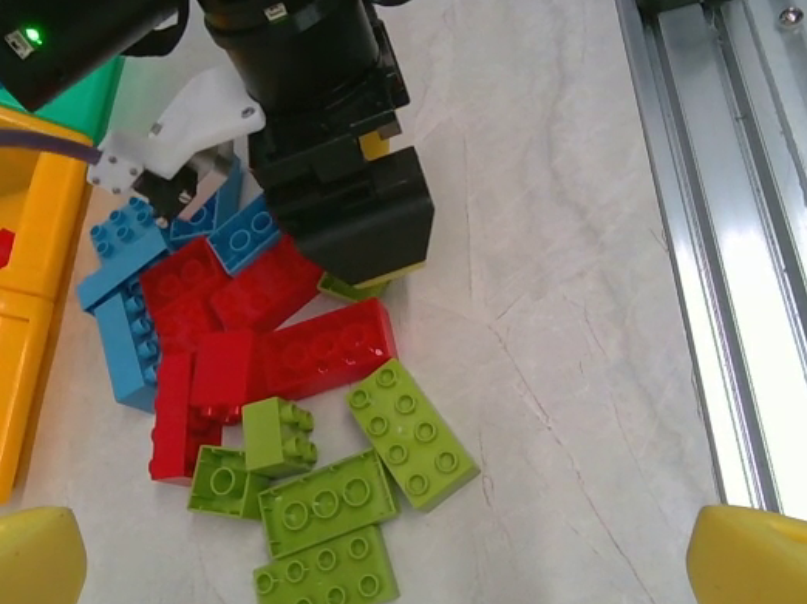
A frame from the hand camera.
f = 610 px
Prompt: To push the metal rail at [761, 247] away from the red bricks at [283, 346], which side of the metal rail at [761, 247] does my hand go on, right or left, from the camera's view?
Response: Left.

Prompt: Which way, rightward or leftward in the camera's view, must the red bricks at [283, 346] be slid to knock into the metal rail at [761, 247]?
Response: Rightward.

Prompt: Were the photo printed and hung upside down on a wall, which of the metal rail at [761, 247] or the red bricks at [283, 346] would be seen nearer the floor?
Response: The metal rail.

